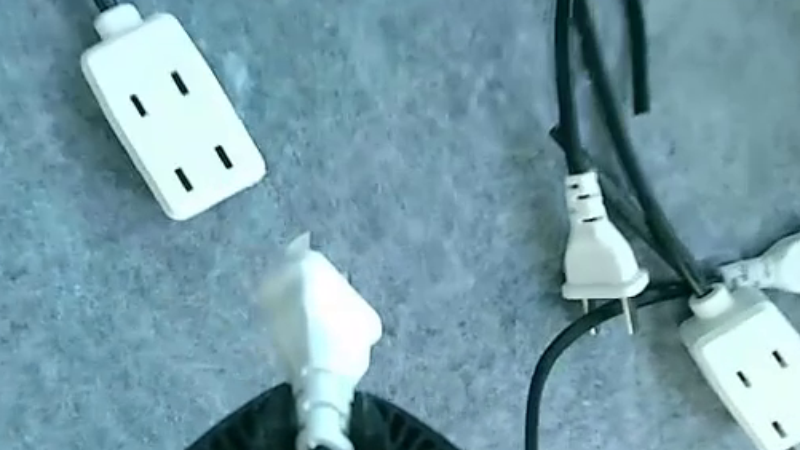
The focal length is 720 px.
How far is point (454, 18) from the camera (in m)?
0.215
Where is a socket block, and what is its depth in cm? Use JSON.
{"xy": [765, 371], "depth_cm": 22.3}
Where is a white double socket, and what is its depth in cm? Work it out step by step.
Position in the image: (173, 114)
Endpoints: (110, 11), (221, 200)
Size in the image = √((221 − 110)² + (200 − 11)²) = 219 px
True size ≈ 5.5 cm
Distance = focal length × true size / size in the image = 720 × 5.5 / 219 = 18.1 cm
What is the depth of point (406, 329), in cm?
22.2
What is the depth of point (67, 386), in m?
0.205
